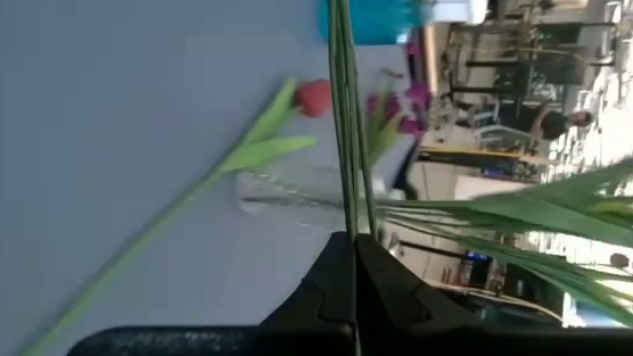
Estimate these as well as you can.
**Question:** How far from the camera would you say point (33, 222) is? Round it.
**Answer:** 18cm

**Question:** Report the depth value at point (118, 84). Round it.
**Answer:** 21cm

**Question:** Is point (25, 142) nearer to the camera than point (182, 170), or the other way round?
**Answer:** Point (25, 142)

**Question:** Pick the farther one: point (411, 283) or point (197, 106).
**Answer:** Point (197, 106)

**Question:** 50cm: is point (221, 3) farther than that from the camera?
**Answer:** No

